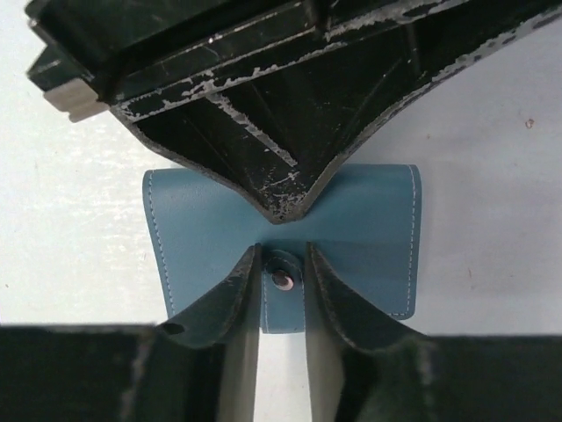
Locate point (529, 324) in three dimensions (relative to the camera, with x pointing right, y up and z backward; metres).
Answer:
(0.128, -0.058, -0.191)

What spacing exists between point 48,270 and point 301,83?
15.3cm

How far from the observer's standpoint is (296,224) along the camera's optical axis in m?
0.146

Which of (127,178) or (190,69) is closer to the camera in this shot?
(190,69)

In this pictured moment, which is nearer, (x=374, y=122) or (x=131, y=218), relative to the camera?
(x=374, y=122)

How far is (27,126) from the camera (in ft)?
0.530

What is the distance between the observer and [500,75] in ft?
0.532

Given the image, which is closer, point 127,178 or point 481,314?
point 127,178

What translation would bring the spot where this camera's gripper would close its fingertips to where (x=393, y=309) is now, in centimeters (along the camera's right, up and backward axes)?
(4.6, -2.4, -0.8)

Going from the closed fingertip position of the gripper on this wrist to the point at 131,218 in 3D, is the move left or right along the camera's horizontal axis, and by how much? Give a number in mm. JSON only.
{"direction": "left", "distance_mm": 68}

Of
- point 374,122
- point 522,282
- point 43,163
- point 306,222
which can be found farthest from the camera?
point 522,282

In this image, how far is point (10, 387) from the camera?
3.0 cm

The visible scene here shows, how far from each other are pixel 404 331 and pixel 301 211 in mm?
68

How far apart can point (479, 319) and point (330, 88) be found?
0.157 m

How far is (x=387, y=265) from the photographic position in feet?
0.491

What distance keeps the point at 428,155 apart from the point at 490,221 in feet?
0.149

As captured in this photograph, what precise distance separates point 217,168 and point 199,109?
0.019 metres

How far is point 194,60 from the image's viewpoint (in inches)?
2.59

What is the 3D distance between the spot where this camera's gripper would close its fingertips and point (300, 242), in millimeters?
9

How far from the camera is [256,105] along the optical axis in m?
0.093

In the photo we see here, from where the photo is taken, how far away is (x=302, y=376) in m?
0.194

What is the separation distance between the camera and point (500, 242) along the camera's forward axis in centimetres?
18.0

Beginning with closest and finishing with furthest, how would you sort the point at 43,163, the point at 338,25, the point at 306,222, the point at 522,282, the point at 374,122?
the point at 338,25
the point at 374,122
the point at 306,222
the point at 43,163
the point at 522,282

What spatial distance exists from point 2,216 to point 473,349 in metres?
0.198

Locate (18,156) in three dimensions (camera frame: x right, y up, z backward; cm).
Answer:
(-11.4, 2.4, -16.4)

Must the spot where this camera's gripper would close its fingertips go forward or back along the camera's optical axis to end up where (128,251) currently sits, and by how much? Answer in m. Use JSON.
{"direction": "forward", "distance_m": 0.026}

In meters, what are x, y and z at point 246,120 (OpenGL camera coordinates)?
(-0.008, 0.022, -0.091)
